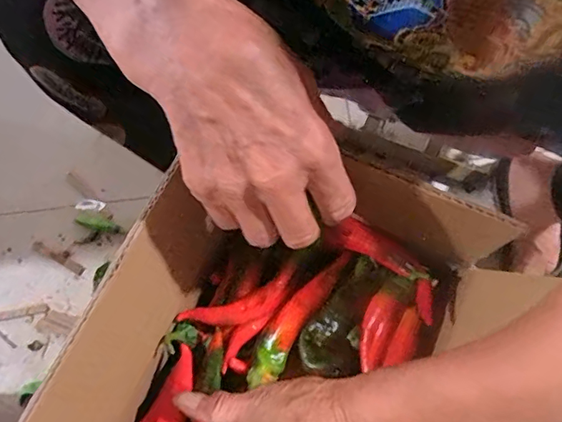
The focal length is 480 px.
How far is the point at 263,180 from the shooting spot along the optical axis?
0.227 m

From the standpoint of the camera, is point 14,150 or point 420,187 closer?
point 420,187

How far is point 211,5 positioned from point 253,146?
0.063 metres

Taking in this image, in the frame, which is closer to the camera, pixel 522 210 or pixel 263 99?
pixel 263 99

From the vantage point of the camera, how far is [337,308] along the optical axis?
1.105 ft

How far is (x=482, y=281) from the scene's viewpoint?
0.332m

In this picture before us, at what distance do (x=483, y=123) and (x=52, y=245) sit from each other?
544 millimetres

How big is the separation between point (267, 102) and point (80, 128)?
564mm

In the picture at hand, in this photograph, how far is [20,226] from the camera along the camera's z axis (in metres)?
0.648

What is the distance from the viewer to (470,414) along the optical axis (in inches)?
9.15

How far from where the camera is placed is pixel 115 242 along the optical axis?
652 mm

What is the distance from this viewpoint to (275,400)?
299 mm

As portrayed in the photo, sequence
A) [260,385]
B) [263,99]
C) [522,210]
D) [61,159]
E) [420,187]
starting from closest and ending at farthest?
1. [263,99]
2. [420,187]
3. [260,385]
4. [522,210]
5. [61,159]

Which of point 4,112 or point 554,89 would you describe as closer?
point 554,89

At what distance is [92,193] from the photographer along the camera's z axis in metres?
0.673

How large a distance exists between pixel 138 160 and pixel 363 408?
1.730 ft

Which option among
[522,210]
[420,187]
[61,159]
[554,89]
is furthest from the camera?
[61,159]

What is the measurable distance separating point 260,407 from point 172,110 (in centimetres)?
18.8

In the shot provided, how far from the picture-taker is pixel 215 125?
221 mm

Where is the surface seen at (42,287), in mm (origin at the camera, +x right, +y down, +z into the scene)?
(-310, 99, 627)

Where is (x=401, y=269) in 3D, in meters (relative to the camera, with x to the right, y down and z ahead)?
(0.088, 0.043, 0.353)

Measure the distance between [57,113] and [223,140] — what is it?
1.897 ft

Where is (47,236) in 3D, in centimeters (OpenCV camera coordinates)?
(-31.2, 3.4, 64.8)
